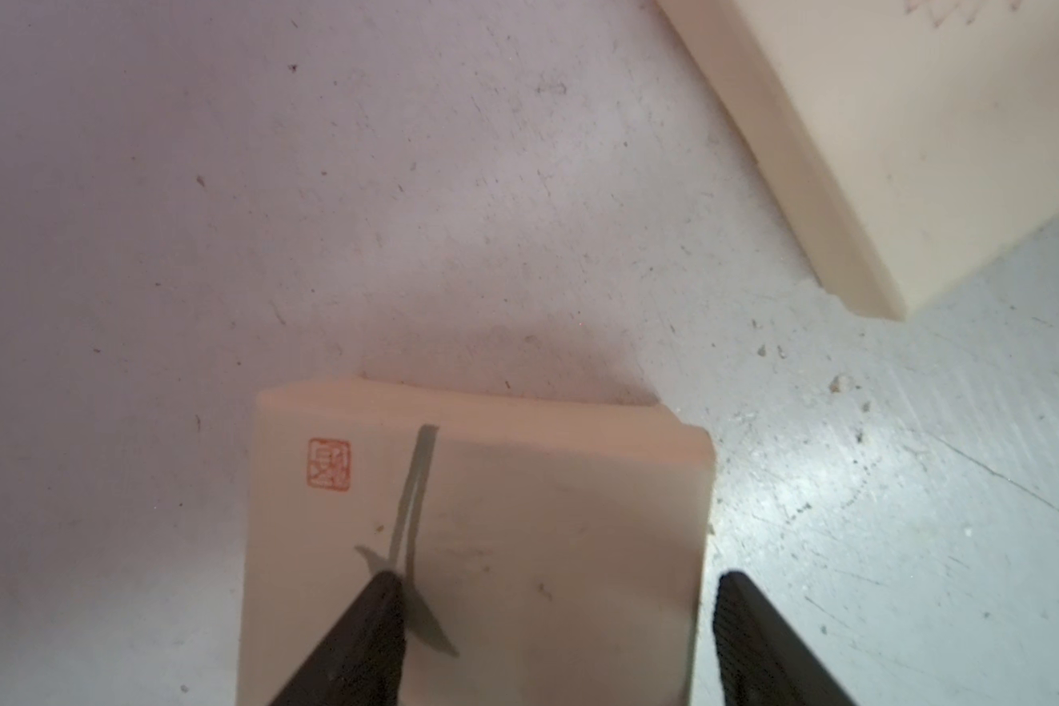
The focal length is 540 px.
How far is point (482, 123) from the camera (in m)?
0.133
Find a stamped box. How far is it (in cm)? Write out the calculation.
Position in the image: (537, 487)
Opposite edges: (245, 572), (698, 613)
Apparent span = √((698 − 245)² + (613 − 572)²) = 455 px
Physical span ≈ 8.6 cm
Depth = focal length × physical span ÷ apparent span = 540 × 8.6 ÷ 455 = 10.2 cm
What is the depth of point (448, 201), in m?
0.134
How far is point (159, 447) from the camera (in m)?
0.139
